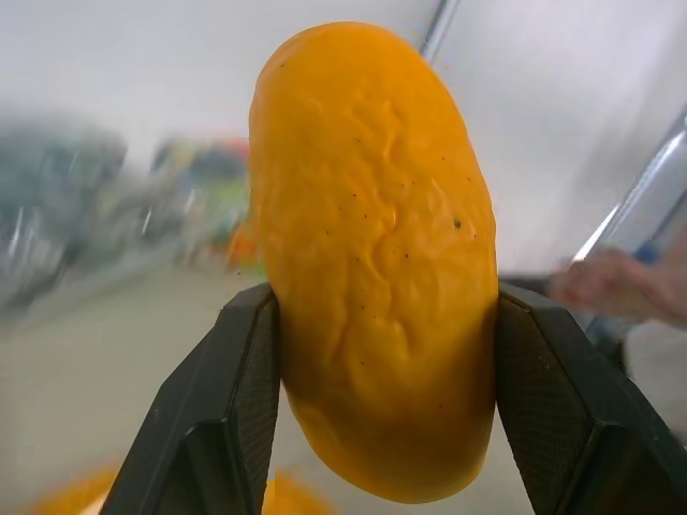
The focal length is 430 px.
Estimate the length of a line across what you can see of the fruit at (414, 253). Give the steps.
Physical span ≈ 4.5 cm
Opposite edges: (273, 289), (495, 233)
Span in pixels = √((495 - 273)² + (289 - 233)²) = 229 px
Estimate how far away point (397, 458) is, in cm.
7.8
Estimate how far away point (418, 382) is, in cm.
7.6
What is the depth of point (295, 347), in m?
0.081
